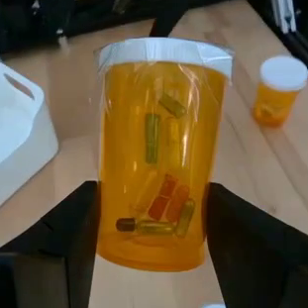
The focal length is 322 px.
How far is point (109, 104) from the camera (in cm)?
9.9
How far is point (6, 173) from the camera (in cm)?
31.9
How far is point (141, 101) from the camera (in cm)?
9.4
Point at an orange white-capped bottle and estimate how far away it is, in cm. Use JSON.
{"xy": [160, 152], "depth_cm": 9.4}
